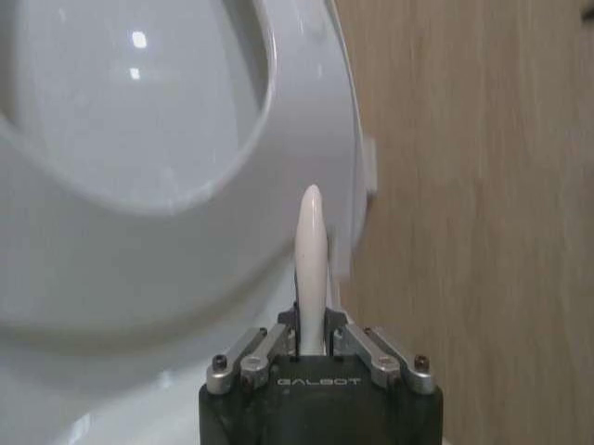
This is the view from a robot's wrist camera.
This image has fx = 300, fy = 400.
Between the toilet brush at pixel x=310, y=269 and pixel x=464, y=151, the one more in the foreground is the toilet brush at pixel x=310, y=269.
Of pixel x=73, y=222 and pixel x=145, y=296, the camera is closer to pixel x=73, y=222.
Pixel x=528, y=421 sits 0.47 meters from the camera.
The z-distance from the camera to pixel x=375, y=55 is 0.63 meters.
